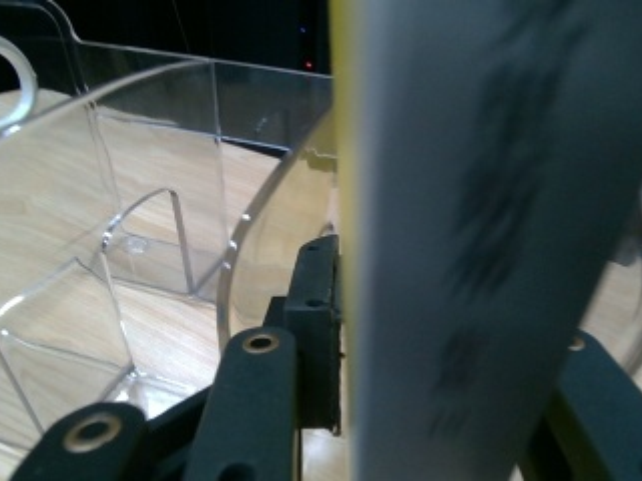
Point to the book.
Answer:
(498, 201)

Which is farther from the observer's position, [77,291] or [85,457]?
[77,291]

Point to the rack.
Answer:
(77, 231)

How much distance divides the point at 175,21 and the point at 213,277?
127.6 centimetres

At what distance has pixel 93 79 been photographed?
227 mm

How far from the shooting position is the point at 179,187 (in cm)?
24.3

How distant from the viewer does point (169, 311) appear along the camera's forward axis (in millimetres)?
249

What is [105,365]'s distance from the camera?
0.218 m

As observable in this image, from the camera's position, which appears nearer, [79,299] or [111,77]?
[111,77]

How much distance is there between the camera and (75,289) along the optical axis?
26.0 cm

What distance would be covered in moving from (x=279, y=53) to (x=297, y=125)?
1294 millimetres

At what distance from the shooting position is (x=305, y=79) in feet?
0.685

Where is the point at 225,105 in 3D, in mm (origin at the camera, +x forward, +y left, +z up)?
(225, 48, 69)

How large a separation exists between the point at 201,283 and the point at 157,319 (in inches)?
1.27

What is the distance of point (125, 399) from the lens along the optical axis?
20.1cm

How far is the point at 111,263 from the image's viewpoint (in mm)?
278

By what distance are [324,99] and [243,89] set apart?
0.041 metres

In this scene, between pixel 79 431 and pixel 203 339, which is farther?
pixel 203 339

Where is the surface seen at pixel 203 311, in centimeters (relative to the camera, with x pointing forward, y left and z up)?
(25.0, 6.5, -4.0)
